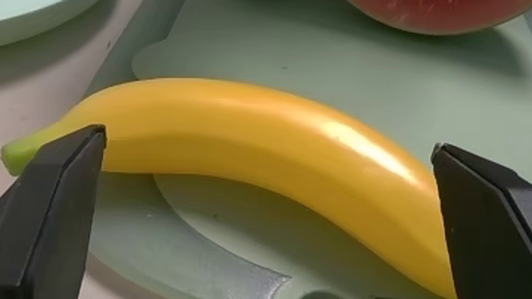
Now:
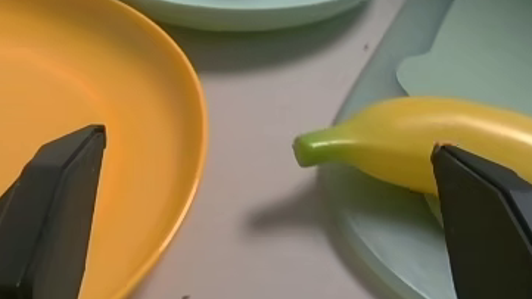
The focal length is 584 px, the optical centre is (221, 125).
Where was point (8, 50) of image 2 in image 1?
out of view
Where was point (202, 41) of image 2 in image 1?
out of view
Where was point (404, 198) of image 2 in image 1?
[133, 182]
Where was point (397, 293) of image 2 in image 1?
[127, 277]
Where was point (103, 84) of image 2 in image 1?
out of view
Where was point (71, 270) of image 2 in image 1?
on the gripper
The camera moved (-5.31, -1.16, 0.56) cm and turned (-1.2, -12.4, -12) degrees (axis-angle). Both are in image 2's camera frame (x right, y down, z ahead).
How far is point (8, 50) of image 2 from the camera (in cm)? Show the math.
In image 1: out of view, so can't triangulate
Depth by eye ~ 25.3 cm
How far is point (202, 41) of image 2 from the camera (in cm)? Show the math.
In image 1: out of view, so can't triangulate
Depth by eye ~ 27.3 cm
